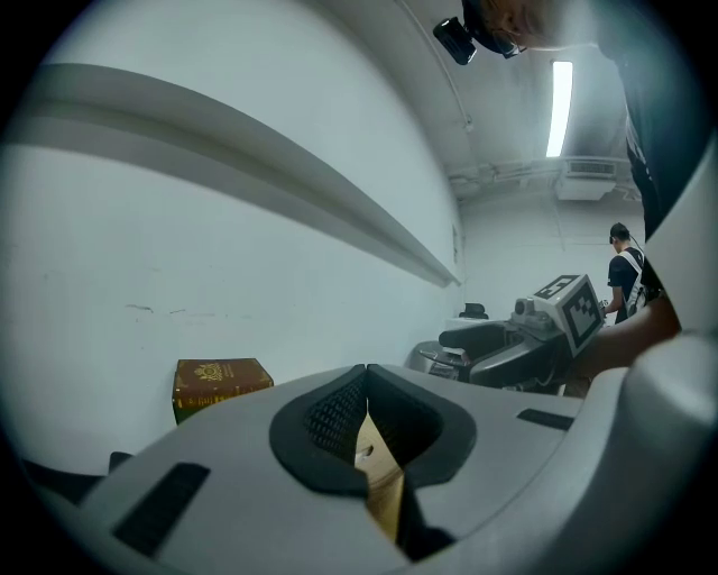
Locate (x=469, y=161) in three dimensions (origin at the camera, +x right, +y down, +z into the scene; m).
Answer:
(1.545, -1.798, 1.873)

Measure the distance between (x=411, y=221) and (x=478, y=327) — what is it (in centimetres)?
89.3

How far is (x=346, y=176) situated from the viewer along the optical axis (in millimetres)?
539

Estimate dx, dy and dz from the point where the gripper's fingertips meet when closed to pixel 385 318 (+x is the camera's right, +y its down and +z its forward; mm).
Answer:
(137, 153, 936)

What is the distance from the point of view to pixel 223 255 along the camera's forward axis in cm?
39.0

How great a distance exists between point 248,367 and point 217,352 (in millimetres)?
108

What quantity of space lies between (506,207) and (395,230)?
9.961 ft

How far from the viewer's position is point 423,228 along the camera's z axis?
3.819ft

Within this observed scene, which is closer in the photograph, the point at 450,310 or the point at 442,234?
the point at 442,234

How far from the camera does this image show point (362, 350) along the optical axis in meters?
0.873

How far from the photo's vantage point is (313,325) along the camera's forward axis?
636mm

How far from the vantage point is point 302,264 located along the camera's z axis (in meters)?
0.596

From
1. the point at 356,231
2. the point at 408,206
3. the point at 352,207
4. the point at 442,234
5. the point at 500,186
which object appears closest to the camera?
the point at 352,207

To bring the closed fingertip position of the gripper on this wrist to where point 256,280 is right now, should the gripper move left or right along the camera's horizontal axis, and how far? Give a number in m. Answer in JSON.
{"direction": "left", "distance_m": 0.331}

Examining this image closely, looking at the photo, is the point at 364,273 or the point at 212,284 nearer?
the point at 212,284

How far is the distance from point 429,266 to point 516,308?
1626mm

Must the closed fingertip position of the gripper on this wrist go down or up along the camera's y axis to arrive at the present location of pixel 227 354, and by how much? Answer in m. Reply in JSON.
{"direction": "down", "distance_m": 0.144}

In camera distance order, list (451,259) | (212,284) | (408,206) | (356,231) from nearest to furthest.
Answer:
(212,284)
(356,231)
(408,206)
(451,259)

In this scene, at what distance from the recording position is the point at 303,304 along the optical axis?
0.600 metres

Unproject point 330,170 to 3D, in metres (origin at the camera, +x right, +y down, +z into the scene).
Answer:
(-0.107, -0.387, 0.498)

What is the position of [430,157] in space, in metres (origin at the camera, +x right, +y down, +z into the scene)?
(0.742, -1.399, 1.520)

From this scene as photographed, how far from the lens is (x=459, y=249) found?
2544mm

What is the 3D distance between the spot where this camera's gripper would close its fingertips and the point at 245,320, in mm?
486

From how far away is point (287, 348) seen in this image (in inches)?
21.49

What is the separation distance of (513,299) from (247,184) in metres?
3.470

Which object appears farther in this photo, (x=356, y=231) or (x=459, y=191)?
(x=459, y=191)

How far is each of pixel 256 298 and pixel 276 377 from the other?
0.284m
